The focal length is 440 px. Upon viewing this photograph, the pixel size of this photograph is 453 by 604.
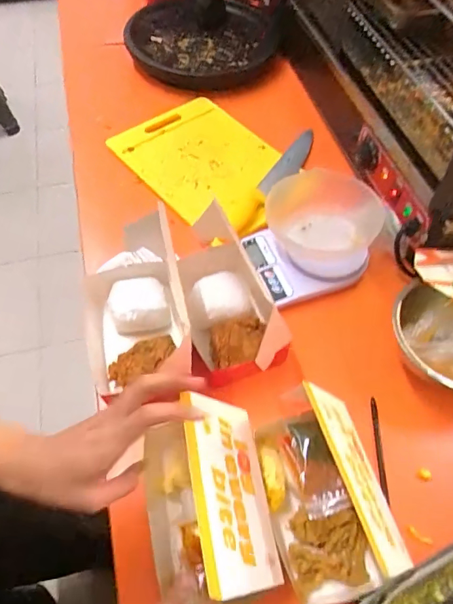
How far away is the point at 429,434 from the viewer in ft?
2.104

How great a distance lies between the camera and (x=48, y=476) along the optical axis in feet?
1.137

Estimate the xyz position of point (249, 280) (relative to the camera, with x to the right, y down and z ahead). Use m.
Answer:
(0.036, -0.034, 0.678)

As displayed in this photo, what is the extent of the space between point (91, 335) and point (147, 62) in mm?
735

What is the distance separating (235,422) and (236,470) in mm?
52

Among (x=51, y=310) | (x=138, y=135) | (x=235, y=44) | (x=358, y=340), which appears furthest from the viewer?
(x=51, y=310)

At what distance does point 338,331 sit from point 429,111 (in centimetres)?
39.1

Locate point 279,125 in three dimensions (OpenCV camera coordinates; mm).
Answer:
(136, -449, 1108)

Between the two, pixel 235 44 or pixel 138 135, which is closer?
pixel 138 135

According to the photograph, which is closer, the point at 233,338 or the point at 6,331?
the point at 233,338

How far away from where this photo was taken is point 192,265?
691 mm

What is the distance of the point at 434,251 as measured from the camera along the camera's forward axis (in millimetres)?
622

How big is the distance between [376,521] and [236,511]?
123mm

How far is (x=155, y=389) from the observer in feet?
1.232

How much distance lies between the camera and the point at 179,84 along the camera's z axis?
1052 mm

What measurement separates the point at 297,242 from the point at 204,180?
247mm

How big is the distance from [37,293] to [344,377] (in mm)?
1639

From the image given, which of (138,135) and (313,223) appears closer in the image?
(313,223)

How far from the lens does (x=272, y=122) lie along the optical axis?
1102mm

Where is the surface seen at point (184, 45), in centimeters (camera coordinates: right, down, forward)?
(-10.6, -64.1, 108.8)

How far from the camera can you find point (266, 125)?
3.645 feet

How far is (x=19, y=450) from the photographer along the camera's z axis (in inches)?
14.14

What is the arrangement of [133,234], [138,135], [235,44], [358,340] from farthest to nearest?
[235,44] > [138,135] > [358,340] > [133,234]
